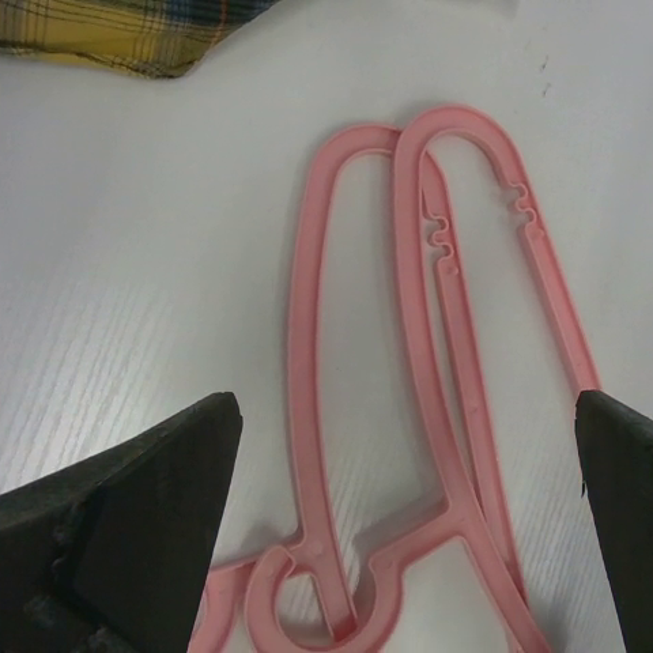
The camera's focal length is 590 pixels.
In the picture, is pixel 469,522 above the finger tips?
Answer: No.
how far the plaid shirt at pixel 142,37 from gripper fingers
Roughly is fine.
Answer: About 22 cm.
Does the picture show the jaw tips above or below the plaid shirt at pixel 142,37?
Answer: Below.
